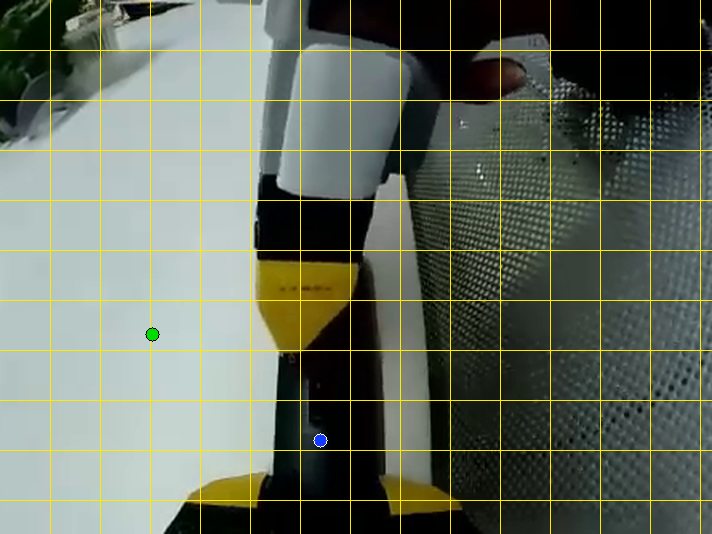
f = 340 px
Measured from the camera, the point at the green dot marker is 14.4 cm away.
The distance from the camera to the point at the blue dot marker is 10.3 cm.
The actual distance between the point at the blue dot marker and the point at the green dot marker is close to 10.2 cm.
